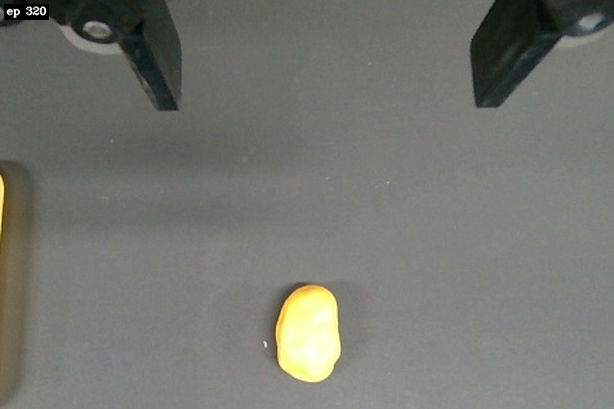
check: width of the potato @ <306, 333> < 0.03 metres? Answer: No
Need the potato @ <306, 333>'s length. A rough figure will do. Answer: 0.09 metres
